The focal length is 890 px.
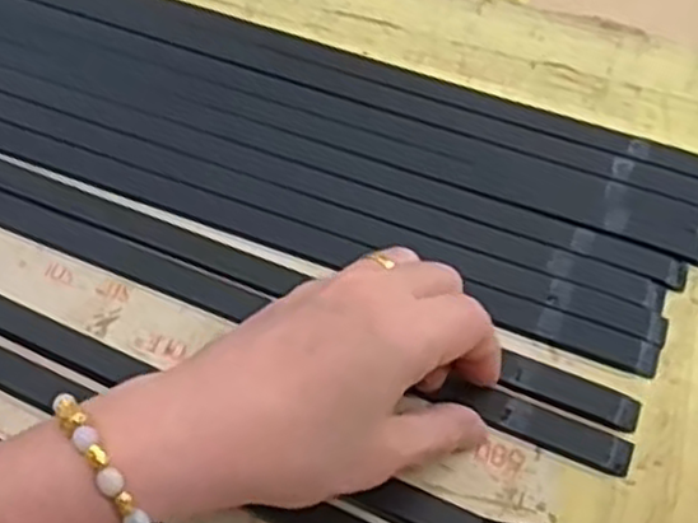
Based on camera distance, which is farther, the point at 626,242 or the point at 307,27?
the point at 307,27

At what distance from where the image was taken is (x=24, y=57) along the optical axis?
452mm

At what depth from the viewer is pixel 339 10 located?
0.491m

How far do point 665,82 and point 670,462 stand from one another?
211mm

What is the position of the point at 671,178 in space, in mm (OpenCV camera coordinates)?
(154, -40, 435)

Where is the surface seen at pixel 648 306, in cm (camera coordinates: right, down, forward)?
(13.2, 2.0, 40.0)

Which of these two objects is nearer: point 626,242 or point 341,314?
point 341,314

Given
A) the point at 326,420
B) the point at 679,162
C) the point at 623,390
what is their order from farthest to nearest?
the point at 679,162
the point at 623,390
the point at 326,420

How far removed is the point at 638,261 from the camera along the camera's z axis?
1.348 feet

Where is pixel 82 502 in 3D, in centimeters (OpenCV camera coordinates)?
(-8.3, 7.5, 27.1)

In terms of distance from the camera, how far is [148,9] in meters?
0.481

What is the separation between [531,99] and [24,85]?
0.260 m

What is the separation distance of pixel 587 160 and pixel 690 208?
0.052 metres

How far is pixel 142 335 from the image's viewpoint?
380mm

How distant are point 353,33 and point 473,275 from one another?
0.531 feet

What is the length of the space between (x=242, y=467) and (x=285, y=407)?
0.94 inches

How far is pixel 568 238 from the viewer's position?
418 mm

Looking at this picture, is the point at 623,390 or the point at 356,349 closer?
the point at 356,349

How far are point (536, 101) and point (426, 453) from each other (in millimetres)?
217

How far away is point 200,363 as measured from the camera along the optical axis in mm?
306

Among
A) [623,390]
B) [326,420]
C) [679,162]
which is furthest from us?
[679,162]

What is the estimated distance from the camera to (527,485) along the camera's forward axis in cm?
35.6

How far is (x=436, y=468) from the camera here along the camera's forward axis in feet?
1.169
